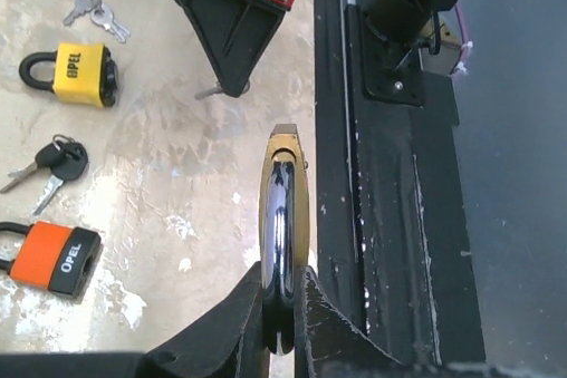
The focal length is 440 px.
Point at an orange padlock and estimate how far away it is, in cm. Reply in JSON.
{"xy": [57, 255], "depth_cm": 28.4}
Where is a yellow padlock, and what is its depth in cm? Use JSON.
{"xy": [86, 70], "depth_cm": 33.4}
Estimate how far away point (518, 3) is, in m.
0.600
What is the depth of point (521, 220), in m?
0.449
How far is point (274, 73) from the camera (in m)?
0.428
